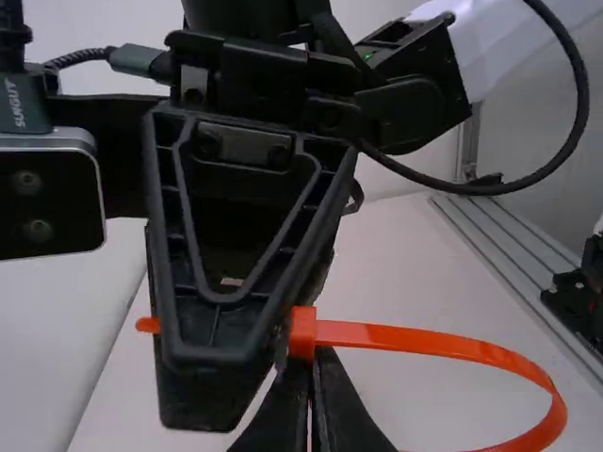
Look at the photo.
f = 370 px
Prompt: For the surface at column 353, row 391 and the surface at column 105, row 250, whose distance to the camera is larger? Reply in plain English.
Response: For the surface at column 353, row 391 versus the surface at column 105, row 250, the deeper object is the surface at column 105, row 250.

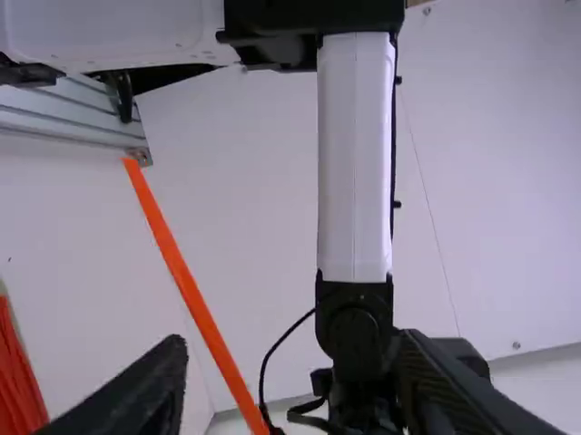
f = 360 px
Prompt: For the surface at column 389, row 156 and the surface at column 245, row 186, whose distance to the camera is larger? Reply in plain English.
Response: For the surface at column 389, row 156 versus the surface at column 245, row 186, the deeper object is the surface at column 245, row 186.

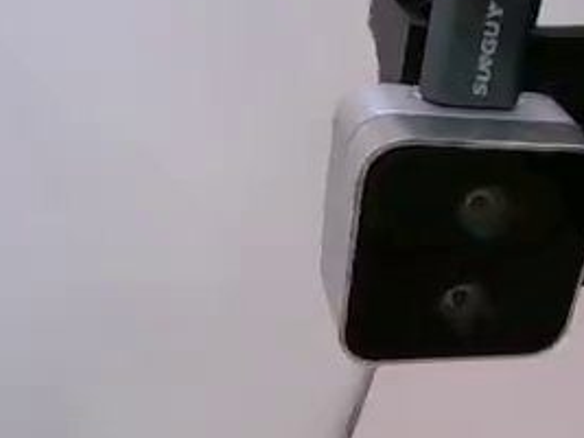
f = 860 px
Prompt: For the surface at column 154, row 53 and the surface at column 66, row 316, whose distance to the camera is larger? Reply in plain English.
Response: For the surface at column 154, row 53 versus the surface at column 66, row 316, the deeper object is the surface at column 154, row 53.

